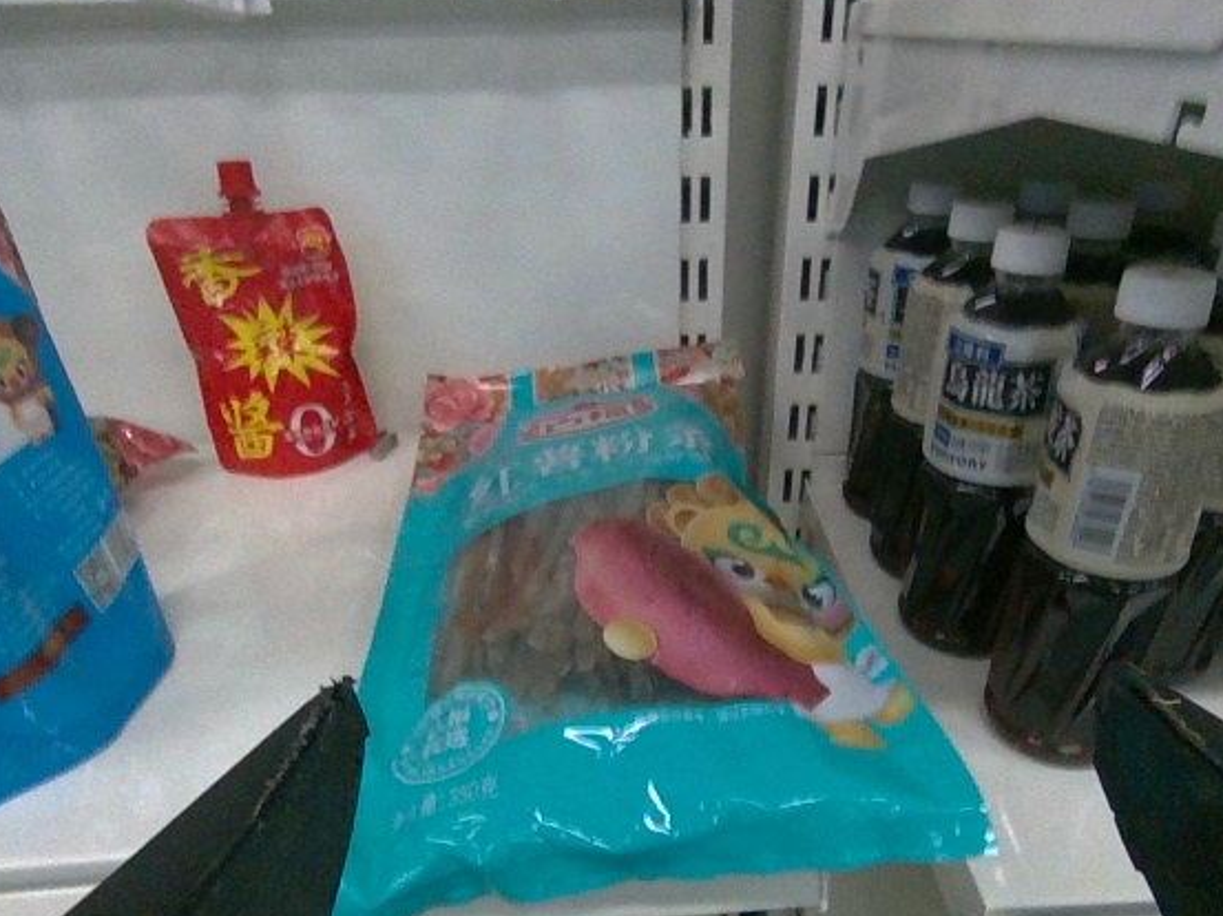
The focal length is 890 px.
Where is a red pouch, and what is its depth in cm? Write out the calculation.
Pixel: (273, 326)
Endpoints: (217, 164), (319, 470)
Apparent span = √((319 − 217)² + (470 − 164)²) = 323 px
Real span ≈ 17.4 cm
Distance from the camera = focal length × real span ÷ apparent span = 890 × 17.4 ÷ 323 = 47.9 cm
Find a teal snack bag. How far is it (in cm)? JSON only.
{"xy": [657, 636], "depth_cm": 31.7}
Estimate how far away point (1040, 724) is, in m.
0.38
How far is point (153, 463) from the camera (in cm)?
54.6
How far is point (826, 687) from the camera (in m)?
0.31
